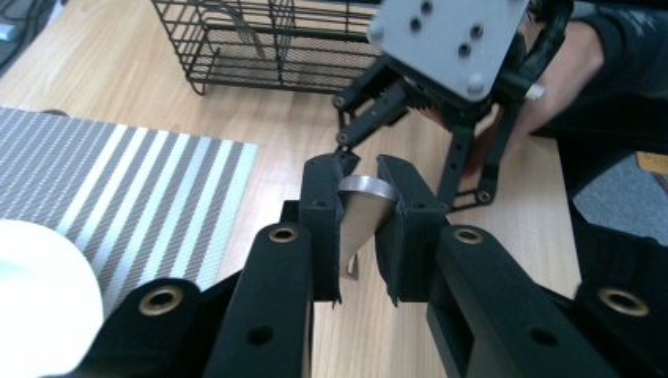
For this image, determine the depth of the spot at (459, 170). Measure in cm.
Around 18.5 cm
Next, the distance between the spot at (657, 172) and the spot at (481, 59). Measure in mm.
Around 1441 mm
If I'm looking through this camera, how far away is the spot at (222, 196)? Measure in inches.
Around 12.2 in
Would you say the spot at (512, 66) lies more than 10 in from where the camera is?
No
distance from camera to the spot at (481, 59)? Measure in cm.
Around 14.0 cm
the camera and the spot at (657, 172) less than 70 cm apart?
No
